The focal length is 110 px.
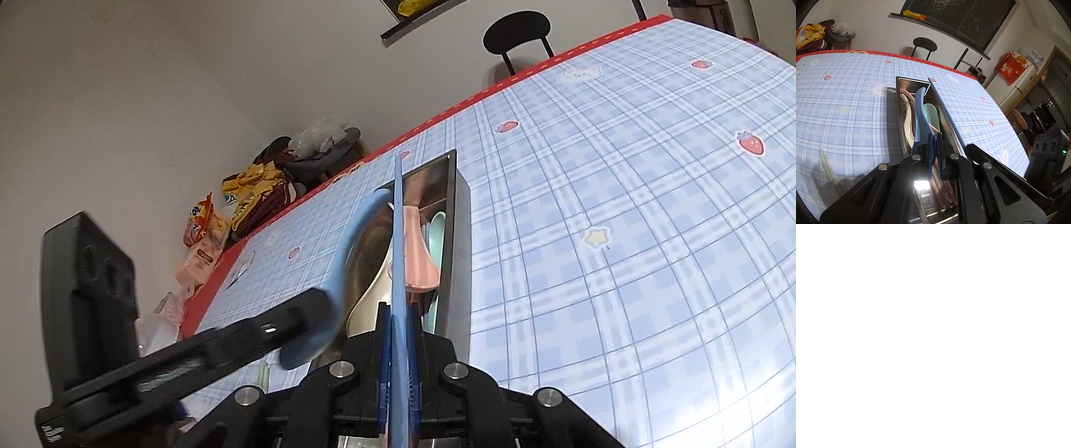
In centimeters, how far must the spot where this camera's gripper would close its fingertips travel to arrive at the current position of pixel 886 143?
8.6

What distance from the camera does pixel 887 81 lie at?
0.861 ft

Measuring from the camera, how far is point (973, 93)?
18.08 inches

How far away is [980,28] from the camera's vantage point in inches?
43.84

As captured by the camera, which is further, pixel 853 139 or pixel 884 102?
pixel 884 102

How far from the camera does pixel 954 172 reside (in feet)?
0.223

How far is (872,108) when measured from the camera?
190 millimetres

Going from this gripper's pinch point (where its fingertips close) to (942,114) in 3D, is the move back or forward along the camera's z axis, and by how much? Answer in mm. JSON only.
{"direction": "forward", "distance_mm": 82}

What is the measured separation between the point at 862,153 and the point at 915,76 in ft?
0.926

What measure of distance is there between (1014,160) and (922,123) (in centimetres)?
37.6

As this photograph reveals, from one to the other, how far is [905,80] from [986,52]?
1.733 meters

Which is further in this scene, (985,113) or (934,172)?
(985,113)

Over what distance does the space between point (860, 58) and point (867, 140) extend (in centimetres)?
31.1

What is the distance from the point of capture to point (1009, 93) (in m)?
1.370

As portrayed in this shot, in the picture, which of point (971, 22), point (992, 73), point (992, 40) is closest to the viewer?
point (971, 22)

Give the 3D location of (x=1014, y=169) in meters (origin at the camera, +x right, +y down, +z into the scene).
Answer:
(0.275, 0.199, 0.240)

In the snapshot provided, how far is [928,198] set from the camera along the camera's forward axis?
12.3 centimetres

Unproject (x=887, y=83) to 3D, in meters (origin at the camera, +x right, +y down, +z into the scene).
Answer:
(-0.121, -0.070, 0.256)

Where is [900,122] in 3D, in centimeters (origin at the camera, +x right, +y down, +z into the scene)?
(-4.8, 1.8, 15.2)

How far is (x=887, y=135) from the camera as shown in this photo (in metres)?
0.169

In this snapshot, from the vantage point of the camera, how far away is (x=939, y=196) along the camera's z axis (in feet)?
0.415

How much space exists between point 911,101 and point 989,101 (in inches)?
17.51

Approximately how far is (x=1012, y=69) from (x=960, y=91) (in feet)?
5.223

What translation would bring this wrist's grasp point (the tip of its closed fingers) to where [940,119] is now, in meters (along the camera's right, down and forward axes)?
(0.015, -0.017, 0.083)

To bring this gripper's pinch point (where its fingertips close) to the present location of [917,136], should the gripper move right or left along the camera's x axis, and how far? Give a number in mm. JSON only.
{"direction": "left", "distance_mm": 20}

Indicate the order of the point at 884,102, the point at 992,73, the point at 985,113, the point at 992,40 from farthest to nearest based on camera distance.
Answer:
1. the point at 992,73
2. the point at 992,40
3. the point at 985,113
4. the point at 884,102

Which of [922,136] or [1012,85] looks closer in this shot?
[922,136]
